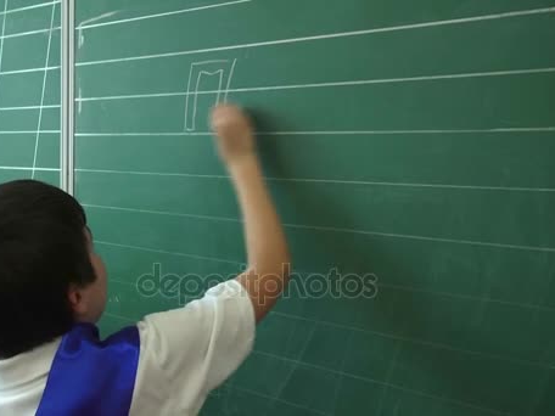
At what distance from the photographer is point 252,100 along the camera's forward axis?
1019 millimetres

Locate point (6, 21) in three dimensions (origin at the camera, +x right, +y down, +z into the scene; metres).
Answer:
(-0.74, -0.51, 1.40)

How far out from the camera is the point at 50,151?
1.34 meters

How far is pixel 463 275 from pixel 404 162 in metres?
0.21

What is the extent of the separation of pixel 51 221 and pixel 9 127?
2.69ft

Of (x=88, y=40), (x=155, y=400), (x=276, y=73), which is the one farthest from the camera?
(x=88, y=40)

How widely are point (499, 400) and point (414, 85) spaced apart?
525 mm

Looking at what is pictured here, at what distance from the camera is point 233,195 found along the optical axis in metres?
1.06

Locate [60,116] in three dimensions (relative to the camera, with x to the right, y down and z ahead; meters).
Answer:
(-0.55, -0.23, 1.31)

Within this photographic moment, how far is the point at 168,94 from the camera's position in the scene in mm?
1118

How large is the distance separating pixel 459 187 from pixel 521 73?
19 centimetres

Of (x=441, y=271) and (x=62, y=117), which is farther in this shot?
(x=62, y=117)

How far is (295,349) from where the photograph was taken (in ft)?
3.38

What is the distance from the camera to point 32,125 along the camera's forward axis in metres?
1.37

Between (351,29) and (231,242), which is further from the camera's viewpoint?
(231,242)

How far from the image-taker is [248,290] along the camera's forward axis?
0.86 m

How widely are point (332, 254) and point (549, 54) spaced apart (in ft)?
1.54

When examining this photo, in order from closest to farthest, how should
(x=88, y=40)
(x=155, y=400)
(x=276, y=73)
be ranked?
1. (x=155, y=400)
2. (x=276, y=73)
3. (x=88, y=40)

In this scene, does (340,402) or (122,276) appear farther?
(122,276)

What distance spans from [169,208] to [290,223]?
0.97ft

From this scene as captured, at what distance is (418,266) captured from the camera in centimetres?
90

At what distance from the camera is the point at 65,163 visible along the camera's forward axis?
1308 mm

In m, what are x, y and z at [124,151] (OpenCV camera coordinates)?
(-0.35, -0.13, 1.20)
